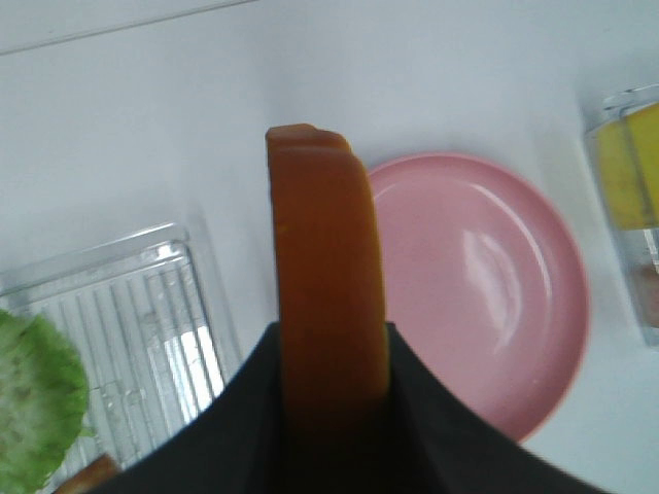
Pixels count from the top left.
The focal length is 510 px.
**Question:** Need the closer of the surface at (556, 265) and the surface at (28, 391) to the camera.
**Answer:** surface at (28, 391)

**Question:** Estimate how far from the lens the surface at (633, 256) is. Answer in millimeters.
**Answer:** 383

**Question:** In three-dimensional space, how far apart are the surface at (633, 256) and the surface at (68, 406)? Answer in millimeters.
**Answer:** 408

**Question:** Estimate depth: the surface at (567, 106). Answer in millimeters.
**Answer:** 401

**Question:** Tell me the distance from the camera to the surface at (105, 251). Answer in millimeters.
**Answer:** 348

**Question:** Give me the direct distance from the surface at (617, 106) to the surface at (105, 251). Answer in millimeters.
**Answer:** 368

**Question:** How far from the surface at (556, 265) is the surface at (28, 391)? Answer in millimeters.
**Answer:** 360

